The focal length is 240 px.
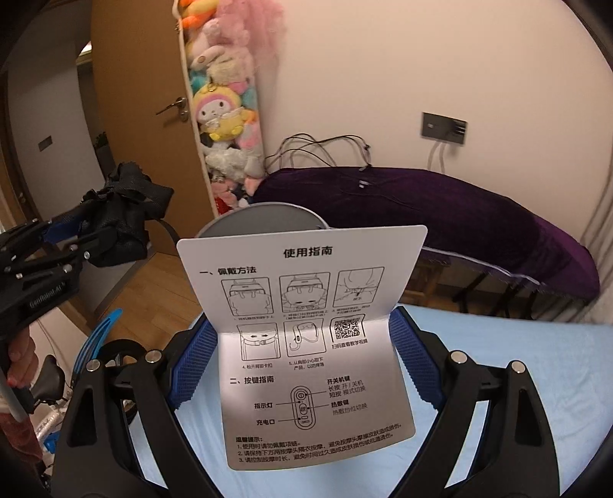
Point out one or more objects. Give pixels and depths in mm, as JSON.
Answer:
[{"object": "bin", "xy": [264, 218], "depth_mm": 434}, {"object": "white folded instruction sheet", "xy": [307, 337], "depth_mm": 108}, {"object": "bag", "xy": [123, 218], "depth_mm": 153}]

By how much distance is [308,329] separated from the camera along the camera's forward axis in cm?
11.0

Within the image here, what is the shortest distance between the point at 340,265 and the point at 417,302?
101.1 centimetres

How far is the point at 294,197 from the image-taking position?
0.762m

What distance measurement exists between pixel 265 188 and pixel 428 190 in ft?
1.850

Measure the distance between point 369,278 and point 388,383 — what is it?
5.6 centimetres

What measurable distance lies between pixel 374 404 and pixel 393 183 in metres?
0.728

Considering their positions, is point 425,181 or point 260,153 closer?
point 425,181

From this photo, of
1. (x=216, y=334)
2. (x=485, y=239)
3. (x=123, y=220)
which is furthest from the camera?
(x=485, y=239)

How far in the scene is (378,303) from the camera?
10.6 centimetres

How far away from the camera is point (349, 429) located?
0.272 ft

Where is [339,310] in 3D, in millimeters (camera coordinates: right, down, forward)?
(15, 29, 104)

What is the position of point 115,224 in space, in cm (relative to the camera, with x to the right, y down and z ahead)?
(-15.8, -1.8, 14.7)

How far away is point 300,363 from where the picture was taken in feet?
0.331

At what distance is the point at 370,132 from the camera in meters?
0.765

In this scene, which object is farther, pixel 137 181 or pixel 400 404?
pixel 137 181

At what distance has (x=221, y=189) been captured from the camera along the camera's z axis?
0.832m

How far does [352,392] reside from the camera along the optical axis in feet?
0.309
